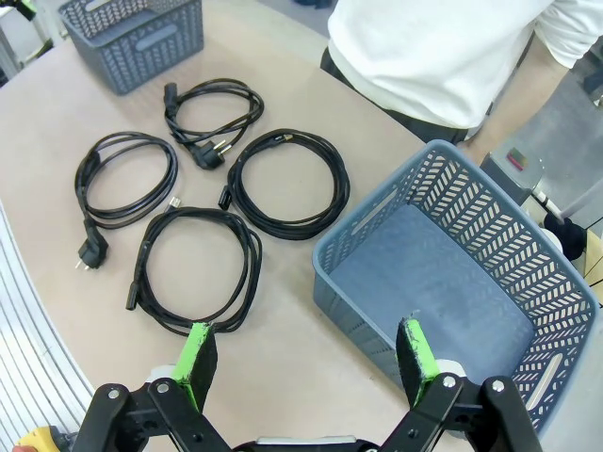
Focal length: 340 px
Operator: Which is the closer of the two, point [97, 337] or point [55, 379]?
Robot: Going with point [97, 337].
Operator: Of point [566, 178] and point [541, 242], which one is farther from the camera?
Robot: The more distant is point [566, 178].
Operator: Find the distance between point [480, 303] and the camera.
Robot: Point [480, 303] sits about 41.2 centimeters away.
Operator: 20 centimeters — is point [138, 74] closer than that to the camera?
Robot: no
